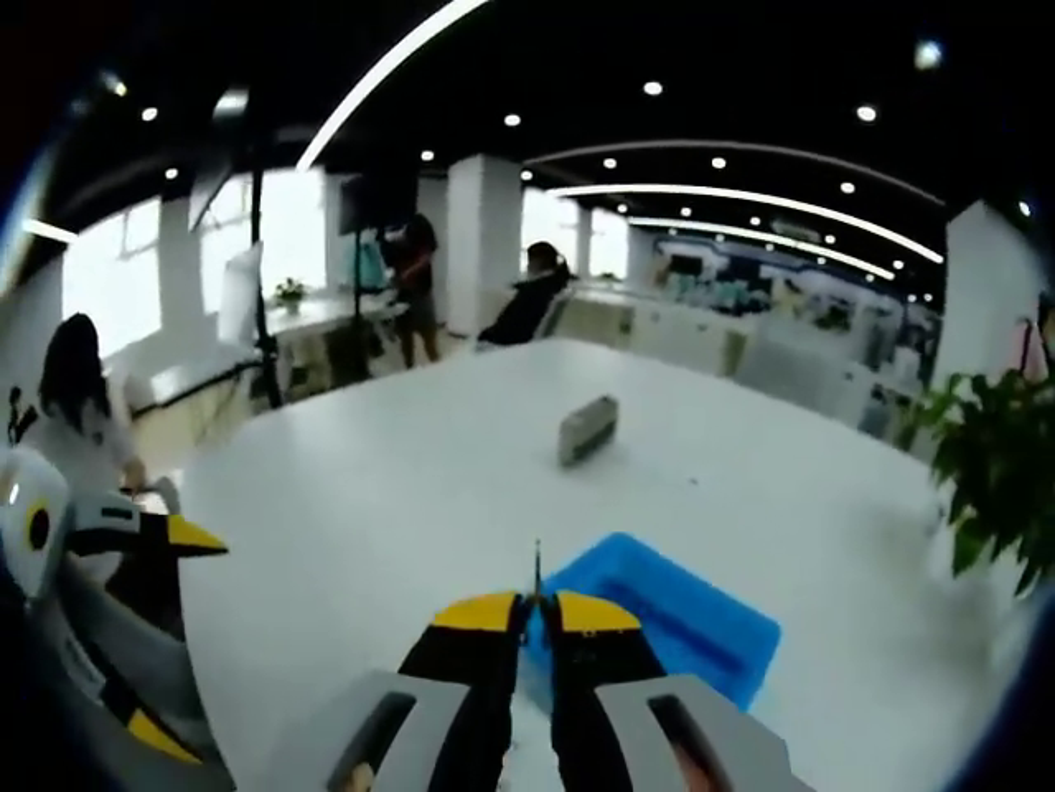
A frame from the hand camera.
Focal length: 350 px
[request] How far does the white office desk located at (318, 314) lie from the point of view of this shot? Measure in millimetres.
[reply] roughly 2042 mm
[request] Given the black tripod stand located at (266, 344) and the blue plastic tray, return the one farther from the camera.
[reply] the black tripod stand
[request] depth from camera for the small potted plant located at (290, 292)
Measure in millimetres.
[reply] roughly 2280 mm
